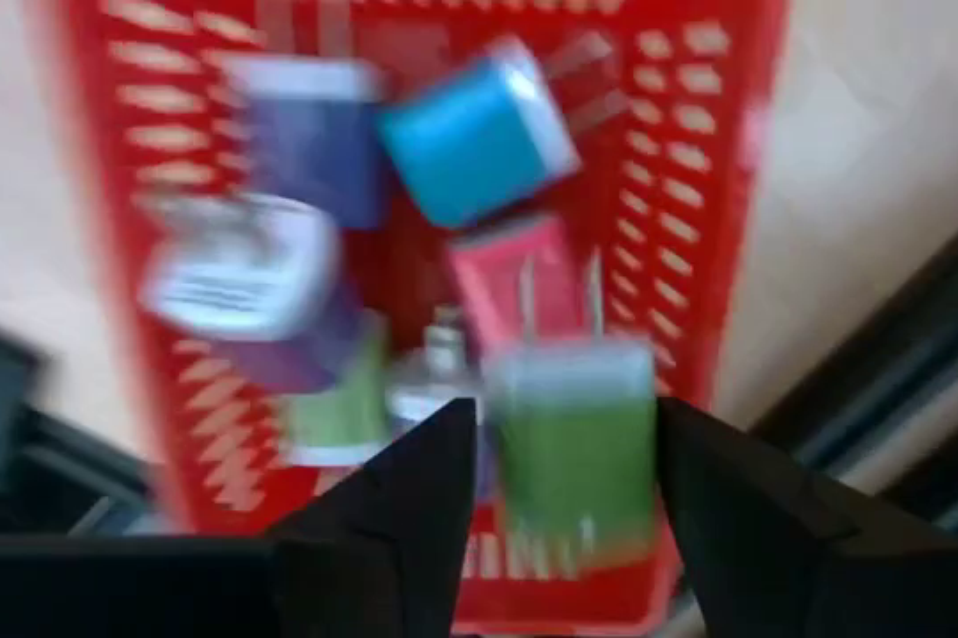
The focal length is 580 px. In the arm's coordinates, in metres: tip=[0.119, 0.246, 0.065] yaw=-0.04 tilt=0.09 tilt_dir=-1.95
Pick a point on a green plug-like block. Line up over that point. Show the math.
Green plug-like block: at (568, 452)
Where the gripper would land: (563, 419)
Offset right in the image ≈ 0.000 m
Offset up in the image ≈ 0.005 m, after correcting for the viewing angle (in raw pixels, the point is below the landing spot)
Image right, in the arm's axes = (cos(yaw), sin(yaw)) = (cos(-0.04), sin(-0.04)) = (0.999, -0.040)
Image up, in the arm's axes = (-sin(yaw), cos(yaw)) = (0.040, 0.999)
Move = offset right × image right + offset up × image up = 0.000 × (0.999, -0.040) + 0.005 × (0.040, 0.999) = (0.000, 0.005) m
New position = tip + move = (0.119, 0.246) + (0.000, 0.005) = (0.119, 0.251) m
Length of the move = √(0.000² + 0.005²) = 0.005 m
Lined up already (within 0.02 m)? 0.005 < 0.02, so yes
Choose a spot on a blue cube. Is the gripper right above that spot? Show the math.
Blue cube: at (479, 133)
Where the gripper would land: (563, 419)
Offset right in the image ≈ -0.018 m
Offset up in the image ≈ 0.048 m
Image right, in the arm's axes = (cos(yaw), sin(yaw)) = (cos(-0.04), sin(-0.04)) = (0.999, -0.040)
Image up, in the arm's axes = (-sin(yaw), cos(yaw)) = (0.040, 0.999)
Move = offset right × image right + offset up × image up = -0.018 × (0.999, -0.040) + 0.048 × (0.040, 0.999) = (-0.016, 0.049) m
New position = tip + move = (0.119, 0.246) + (-0.016, 0.049) = (0.103, 0.295) m
Length of the move = √((-0.016)² + 0.049²) = 0.052 m
Lined up (within 0.02 m)? 0.052 ≥ 0.02, so no
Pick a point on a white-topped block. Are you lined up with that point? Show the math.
White-topped block: at (231, 275)
Where the gripper would land: (563, 419)
Offset right in the image ≈ -0.064 m
Offset up in the image ≈ 0.024 m
Image right, in the arm's axes = (cos(yaw), sin(yaw)) = (cos(-0.04), sin(-0.04)) = (0.999, -0.040)
Image up, in the arm's axes = (-sin(yaw), cos(yaw)) = (0.040, 0.999)
Move = offset right × image right + offset up × image up = -0.064 × (0.999, -0.040) + 0.024 × (0.040, 0.999) = (-0.063, 0.027) m
New position = tip + move = (0.119, 0.246) + (-0.063, 0.027) = (0.056, 0.273) m
Length of the move = √((-0.063)² + 0.027²) = 0.069 m
Lined up (within 0.02 m)? 0.069 ≥ 0.02, so no
